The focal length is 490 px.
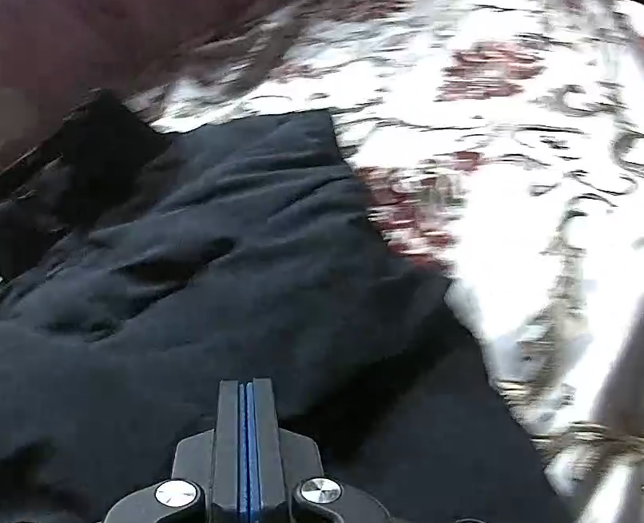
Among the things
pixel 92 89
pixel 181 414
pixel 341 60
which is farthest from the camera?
pixel 92 89

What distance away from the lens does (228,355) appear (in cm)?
21.9

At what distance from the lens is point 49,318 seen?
10.16 inches

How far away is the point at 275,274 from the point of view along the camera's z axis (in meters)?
0.250

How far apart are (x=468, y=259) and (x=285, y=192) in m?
0.123

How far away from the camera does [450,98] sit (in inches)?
19.73

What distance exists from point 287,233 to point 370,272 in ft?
0.180

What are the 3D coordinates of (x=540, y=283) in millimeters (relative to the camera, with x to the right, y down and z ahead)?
(127, 12, 264)

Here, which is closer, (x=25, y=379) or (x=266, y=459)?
(x=266, y=459)

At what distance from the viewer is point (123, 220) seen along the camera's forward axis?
0.385 metres

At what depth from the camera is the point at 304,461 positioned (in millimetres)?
91

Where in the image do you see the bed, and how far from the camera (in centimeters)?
(590, 146), 35.1 centimeters

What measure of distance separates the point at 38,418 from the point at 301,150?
247 mm

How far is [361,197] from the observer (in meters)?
0.302

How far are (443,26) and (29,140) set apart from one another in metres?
1.036

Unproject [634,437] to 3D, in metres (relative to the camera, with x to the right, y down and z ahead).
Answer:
(0.153, 0.081, 0.188)

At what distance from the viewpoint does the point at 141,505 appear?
0.226 ft
